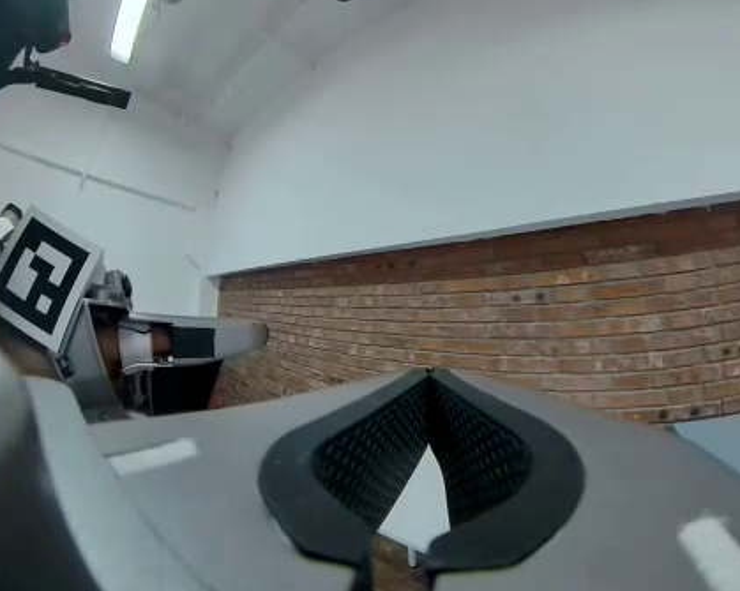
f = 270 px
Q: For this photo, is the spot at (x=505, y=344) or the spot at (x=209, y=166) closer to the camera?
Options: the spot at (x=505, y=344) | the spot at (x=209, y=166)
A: the spot at (x=505, y=344)
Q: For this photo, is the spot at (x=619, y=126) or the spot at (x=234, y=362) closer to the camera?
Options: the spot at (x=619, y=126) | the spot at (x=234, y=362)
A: the spot at (x=619, y=126)
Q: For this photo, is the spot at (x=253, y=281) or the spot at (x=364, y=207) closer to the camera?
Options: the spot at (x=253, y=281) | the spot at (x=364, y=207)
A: the spot at (x=364, y=207)
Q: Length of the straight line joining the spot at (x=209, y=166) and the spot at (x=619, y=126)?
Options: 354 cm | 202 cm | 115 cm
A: 354 cm
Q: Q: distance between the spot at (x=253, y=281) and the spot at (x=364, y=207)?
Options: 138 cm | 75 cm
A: 138 cm
